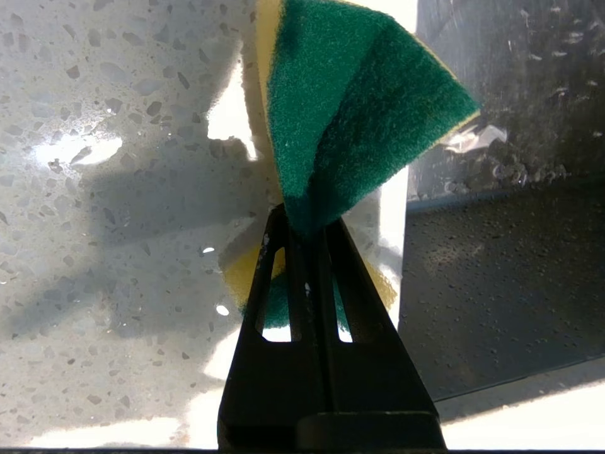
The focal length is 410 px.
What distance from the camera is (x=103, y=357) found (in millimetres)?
127

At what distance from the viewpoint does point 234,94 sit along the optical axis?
0.11 metres

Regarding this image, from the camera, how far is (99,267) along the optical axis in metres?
0.12

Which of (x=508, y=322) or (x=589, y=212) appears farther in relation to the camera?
(x=589, y=212)

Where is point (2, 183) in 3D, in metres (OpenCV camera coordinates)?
(-0.079, -0.011, 0.100)

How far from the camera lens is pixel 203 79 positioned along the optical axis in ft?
0.35

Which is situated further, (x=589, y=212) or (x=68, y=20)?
(x=589, y=212)

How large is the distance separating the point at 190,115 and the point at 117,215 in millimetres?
35

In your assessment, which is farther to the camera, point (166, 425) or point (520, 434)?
point (520, 434)

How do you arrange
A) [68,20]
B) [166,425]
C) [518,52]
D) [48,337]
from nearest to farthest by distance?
[68,20] < [48,337] < [166,425] < [518,52]

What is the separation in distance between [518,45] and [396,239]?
0.33 metres

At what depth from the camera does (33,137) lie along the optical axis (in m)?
0.10

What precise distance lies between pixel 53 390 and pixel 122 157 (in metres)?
0.08

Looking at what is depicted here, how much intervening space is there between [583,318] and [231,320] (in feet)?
0.77

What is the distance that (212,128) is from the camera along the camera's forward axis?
0.11 metres

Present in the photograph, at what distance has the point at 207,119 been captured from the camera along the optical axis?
0.11m

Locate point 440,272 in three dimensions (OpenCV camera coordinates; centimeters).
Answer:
(10.1, 3.4, 31.3)

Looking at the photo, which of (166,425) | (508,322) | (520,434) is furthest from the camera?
(508,322)

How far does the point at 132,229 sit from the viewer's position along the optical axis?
0.12 meters

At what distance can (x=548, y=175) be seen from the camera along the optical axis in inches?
17.18

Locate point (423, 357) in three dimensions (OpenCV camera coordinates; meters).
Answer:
(0.067, 0.073, 0.235)
